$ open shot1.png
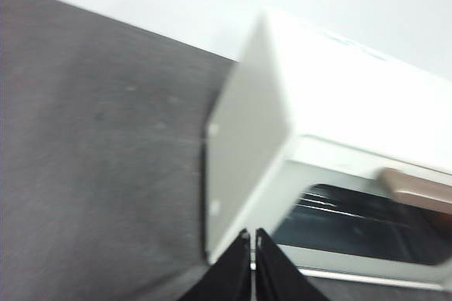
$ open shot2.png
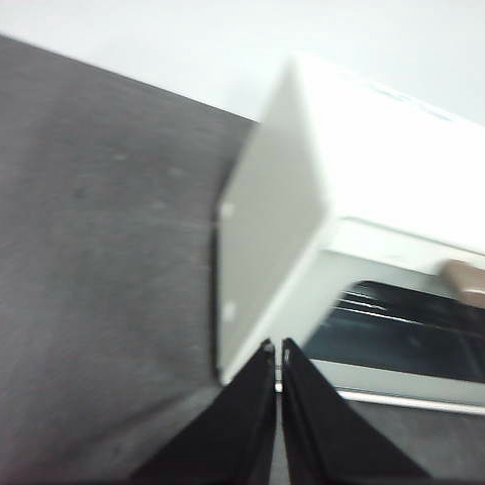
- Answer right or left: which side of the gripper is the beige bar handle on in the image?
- right
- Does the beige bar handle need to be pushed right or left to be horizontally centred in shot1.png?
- left
